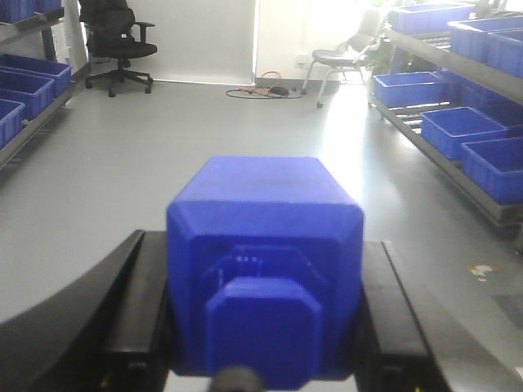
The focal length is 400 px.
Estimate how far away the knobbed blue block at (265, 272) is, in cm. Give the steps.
Actual size ≈ 4.0 cm
Edge pixels: (169, 270), (361, 275)
Size in the image = √((361 − 169)² + (275 − 270)²) = 192 px
Depth = focal length × actual size ÷ size in the image = 400 × 4.0 ÷ 192 = 8.3 cm
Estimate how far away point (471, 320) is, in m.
1.465
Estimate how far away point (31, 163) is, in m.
2.333
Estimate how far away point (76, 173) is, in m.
2.264
